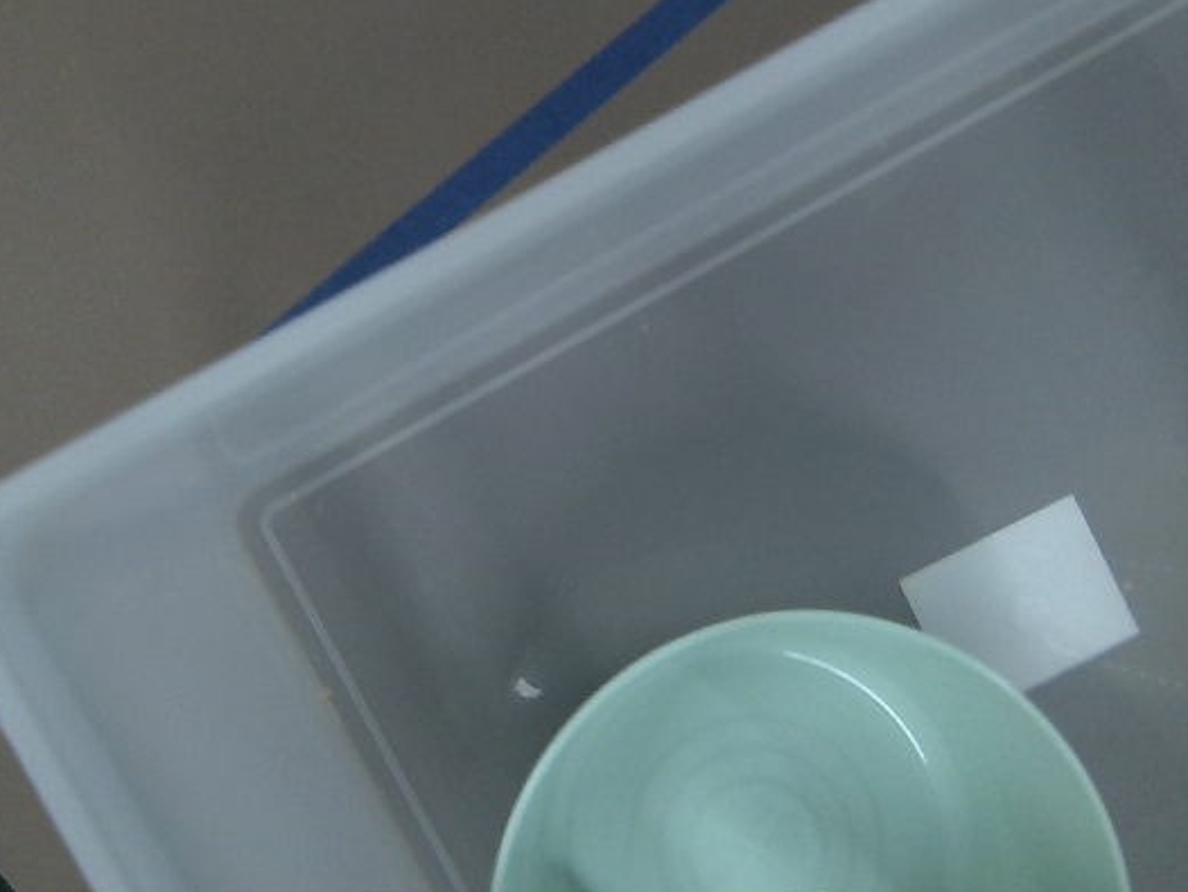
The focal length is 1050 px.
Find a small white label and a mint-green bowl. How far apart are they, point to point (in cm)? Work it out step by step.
Small white label: pixel (1026, 599), depth ≈ 24.3 cm
Mint-green bowl: pixel (784, 757), depth ≈ 23.9 cm
Offset across the image ≈ 6.7 cm
Depth offset = 24.3 - 23.9 = 0.4 cm
Total distance = √(offset across the image² + depth offset²) = √(6.7² + 0.4²) = 6.7 cm
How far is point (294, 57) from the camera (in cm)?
24.7
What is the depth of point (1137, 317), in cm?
24.4
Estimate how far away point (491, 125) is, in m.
0.247
